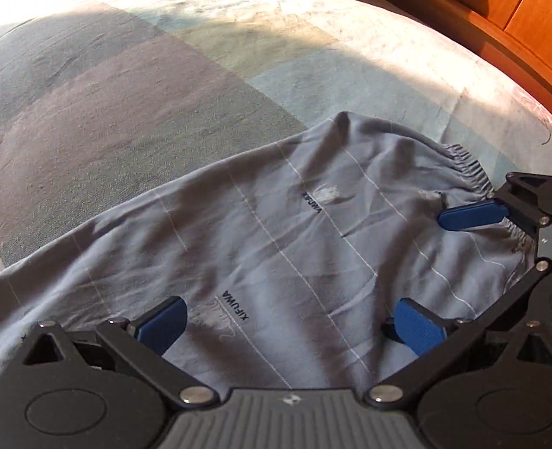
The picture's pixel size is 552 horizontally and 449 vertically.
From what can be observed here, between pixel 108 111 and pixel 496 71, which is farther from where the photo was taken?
pixel 496 71

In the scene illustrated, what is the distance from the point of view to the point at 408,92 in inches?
12.79

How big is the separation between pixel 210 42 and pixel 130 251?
0.808ft

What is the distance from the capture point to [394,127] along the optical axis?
9.83 inches

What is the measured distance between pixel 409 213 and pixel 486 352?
149mm

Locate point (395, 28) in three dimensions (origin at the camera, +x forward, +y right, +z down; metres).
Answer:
(0.425, 0.190, -0.319)

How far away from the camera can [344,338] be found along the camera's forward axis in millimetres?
166

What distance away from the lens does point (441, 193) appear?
232 mm

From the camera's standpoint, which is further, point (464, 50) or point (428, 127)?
point (464, 50)

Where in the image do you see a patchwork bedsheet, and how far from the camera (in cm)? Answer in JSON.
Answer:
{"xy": [122, 84], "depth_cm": 24.3}

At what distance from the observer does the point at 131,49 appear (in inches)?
10.76

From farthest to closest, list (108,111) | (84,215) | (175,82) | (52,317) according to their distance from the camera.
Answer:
(175,82), (108,111), (84,215), (52,317)

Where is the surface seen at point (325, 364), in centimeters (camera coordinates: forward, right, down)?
(15.7, 2.5, 7.4)

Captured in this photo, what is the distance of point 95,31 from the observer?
0.939 ft

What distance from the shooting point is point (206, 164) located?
214 mm

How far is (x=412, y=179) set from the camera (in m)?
0.237

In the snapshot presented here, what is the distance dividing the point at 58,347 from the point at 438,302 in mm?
203

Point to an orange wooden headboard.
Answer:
(532, 11)

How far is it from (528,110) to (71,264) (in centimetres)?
62.9
